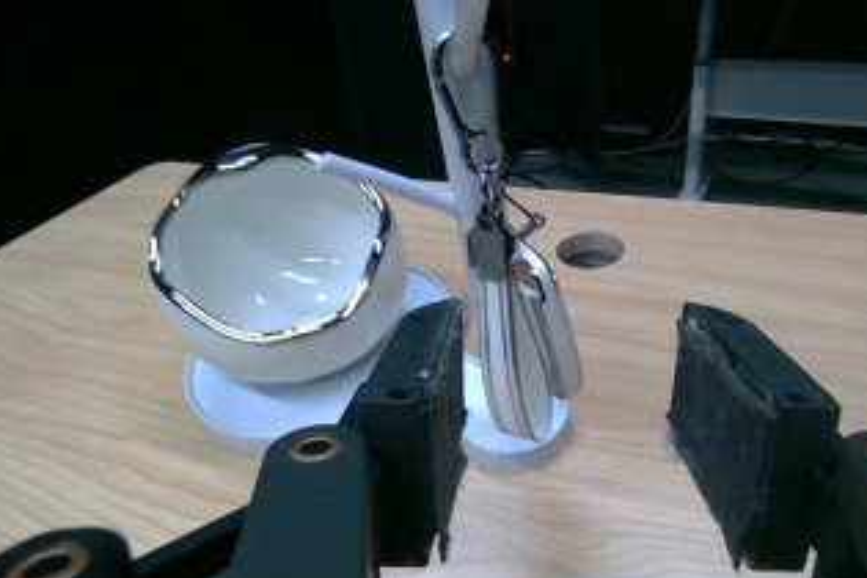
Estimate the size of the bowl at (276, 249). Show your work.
Actual size ≈ 13.0 cm
Edges: (150, 264), (405, 264)
Apparent size = 405 − 150 = 255 px
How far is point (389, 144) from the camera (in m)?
1.751
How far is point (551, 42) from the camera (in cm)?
174.5
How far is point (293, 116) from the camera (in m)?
1.552
